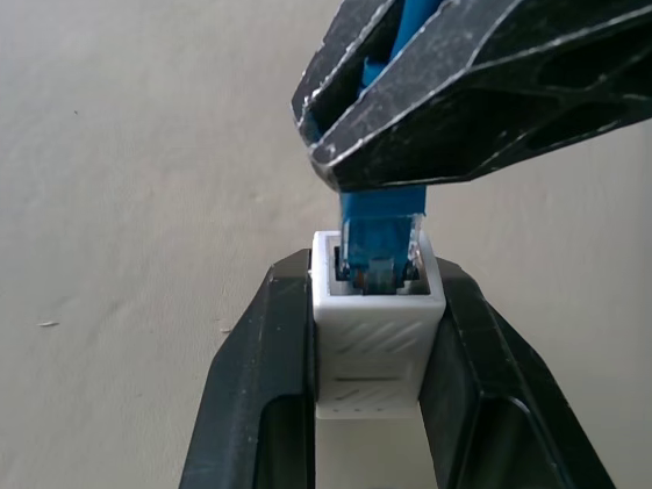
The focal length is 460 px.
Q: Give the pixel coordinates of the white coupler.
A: [375, 330]
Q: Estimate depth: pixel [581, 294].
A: roughly 5 inches
